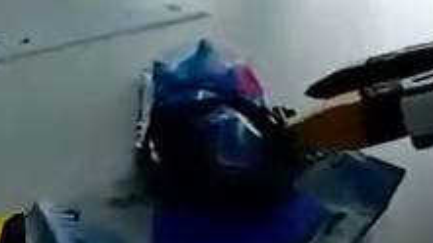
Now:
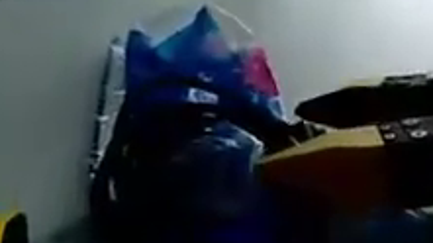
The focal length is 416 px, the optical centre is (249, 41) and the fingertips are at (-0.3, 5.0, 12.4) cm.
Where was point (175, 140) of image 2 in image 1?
[190, 117]
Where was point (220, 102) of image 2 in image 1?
[219, 97]
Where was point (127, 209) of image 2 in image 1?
[164, 163]
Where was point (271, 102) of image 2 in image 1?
[257, 99]
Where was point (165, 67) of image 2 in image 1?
[180, 82]
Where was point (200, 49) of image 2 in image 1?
[204, 68]
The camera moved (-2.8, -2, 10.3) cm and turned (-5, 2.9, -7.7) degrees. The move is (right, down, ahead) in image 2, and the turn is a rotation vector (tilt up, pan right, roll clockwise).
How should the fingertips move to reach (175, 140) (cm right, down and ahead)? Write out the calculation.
Same point in image 1: (190, 117)
Lens distortion: small
Corrected for the turn = (190, 117) rotated by (5, -2.9, 7.7) degrees = (162, 71)
Disparity in y = 71 - 140 = -69 px
Pixels from centre = 71 - 41 = 30 px
Depth = (focal length * move down - pixels from centre * move ahead) / disparity = (416 * (-2) - 30 * 10.3) / (-69) = (-832 - 309) / (-69) = -1141 / (-69) = 16.5 cm
Right of the camera = (x - centre x) * depth / focal length = (175 - 249) * 16.5 / 416 = -2.9 cm
Down from the camera = (y - centre y) * depth / focal length = (140 - 41) * 16.5 / 416 = 3.9 cm
From the fingertips = (right, down, depth) - fingertips = (-2.9, 3.9, 16.5) - (-0.3, 5.0, 12.4) = (-2.6, -1.1, 4.1) cm
Between the fingers? no
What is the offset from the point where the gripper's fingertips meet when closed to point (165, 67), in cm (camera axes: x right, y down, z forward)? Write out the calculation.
Same point in image 1: (180, 82)
Lens distortion: small
Corrected for the turn = (180, 82) rotated by (5, -2.9, 7.7) degrees = (156, 35)
Disparity in y = 35 - 67 = -32 px
Pixels from centre = 35 - 41 = -6 px
Depth = (focal length * move down - pixels from centre * move ahead) / disparity = (416 * (-2) - (-6) * 10.3) / (-32) = (-832 - (-61.8)) / (-32) = -770.2 / (-32) = 24.1 cm
Right of the camera = (x - centre x) * depth / focal length = (165 - 249) * 24.1 / 416 = -4.9 cm
Down from the camera = (y - centre y) * depth / focal length = (67 - 41) * 24.1 / 416 = 1.5 cm
From the fingertips = (right, down, depth) - fingertips = (-4.9, 1.5, 24.1) - (-0.3, 5.0, 12.4) = (-4.6, -3.5, 11.7) cm
Between the fingers? no
